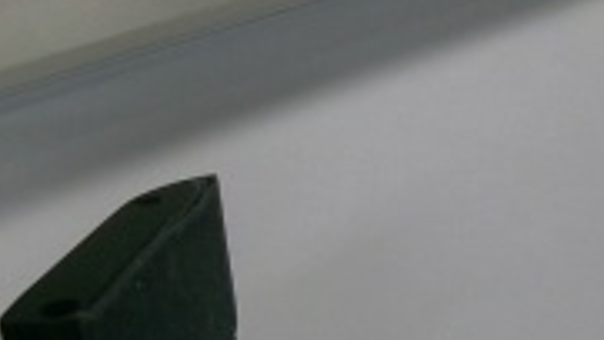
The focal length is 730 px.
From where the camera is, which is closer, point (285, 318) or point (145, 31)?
point (285, 318)

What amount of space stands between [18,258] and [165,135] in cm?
6.3

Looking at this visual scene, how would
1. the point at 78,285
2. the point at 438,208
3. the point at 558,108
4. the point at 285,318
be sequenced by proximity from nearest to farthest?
1. the point at 78,285
2. the point at 285,318
3. the point at 438,208
4. the point at 558,108

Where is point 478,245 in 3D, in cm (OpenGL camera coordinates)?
(6.3, -2.6, -25.1)

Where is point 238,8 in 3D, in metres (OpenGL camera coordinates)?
(-0.022, 0.060, -0.289)

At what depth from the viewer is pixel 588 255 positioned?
9.91 inches

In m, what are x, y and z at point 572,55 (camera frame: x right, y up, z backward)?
(0.120, 0.052, -0.313)

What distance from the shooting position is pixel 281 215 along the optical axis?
25.1cm

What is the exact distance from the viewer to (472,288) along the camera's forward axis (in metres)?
0.240

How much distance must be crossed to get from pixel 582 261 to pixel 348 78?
0.115 m

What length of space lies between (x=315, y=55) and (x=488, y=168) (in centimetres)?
8.2

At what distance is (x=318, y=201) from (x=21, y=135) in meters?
0.099

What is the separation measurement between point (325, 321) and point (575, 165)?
0.403ft

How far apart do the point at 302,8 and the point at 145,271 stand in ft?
0.786

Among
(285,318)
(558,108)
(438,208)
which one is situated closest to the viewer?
(285,318)

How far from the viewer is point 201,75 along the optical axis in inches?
11.19

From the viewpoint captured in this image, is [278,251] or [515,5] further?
[515,5]

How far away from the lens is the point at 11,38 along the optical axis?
0.871ft

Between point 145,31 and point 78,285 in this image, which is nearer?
point 78,285

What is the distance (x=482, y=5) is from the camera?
0.326 m

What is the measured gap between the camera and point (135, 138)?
0.867 ft

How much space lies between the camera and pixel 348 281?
238 mm

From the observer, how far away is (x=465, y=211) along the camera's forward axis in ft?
0.848
